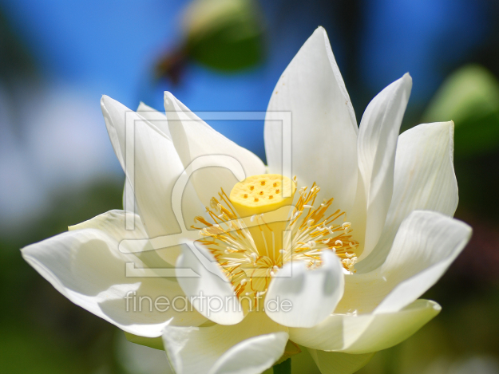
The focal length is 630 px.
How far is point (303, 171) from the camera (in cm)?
30.5
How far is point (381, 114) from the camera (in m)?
0.250
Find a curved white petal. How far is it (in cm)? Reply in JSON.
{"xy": [314, 123], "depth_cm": 29.3}
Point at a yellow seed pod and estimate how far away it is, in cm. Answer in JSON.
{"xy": [262, 194], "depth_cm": 28.5}
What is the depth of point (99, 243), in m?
0.265
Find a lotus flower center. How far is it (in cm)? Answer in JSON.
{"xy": [271, 231], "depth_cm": 30.1}
